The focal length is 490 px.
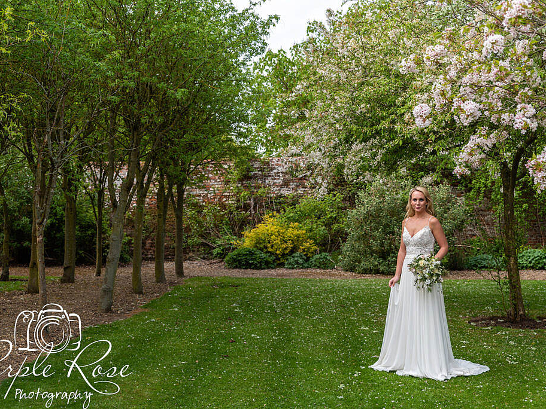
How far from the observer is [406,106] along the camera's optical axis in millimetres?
8258

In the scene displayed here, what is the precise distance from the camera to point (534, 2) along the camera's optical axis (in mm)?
5194

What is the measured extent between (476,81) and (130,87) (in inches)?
255

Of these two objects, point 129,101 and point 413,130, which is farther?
point 129,101

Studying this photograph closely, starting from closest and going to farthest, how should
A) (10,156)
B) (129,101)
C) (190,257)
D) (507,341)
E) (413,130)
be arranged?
(507,341), (413,130), (129,101), (10,156), (190,257)

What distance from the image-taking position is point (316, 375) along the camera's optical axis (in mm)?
5834

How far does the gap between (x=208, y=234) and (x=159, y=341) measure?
13.0 m

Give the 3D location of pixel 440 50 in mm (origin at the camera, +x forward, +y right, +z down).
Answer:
(6473, 2212, -2031)

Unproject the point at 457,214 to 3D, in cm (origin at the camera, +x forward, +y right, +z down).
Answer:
(1634, 614, 33)

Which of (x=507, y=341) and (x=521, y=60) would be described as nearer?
(x=521, y=60)

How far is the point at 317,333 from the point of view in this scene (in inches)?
320

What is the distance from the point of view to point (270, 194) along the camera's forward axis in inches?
820

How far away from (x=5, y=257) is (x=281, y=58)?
66.9 ft

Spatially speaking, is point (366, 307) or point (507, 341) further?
point (366, 307)

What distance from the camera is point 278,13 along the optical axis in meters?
10.5

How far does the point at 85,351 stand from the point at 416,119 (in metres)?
5.52

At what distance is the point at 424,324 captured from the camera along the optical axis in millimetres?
5757

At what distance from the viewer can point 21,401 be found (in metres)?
4.97

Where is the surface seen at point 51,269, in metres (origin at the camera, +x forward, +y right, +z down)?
(17.33, -7.83, 2.32)

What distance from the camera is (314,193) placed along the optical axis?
19694 millimetres

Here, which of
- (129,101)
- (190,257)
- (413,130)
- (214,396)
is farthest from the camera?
(190,257)

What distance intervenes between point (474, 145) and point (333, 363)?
3492mm

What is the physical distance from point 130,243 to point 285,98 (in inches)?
363
